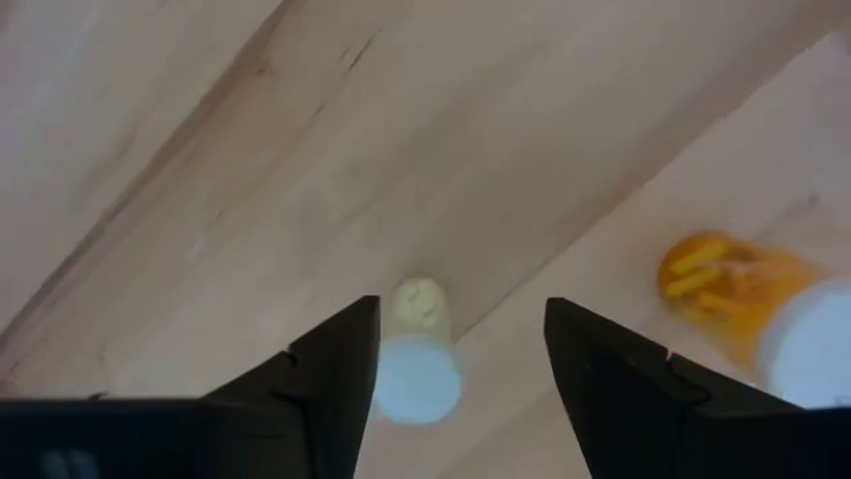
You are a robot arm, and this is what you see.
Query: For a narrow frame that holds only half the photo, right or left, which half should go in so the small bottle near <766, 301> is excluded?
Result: left
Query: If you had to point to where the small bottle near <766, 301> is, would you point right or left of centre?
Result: right
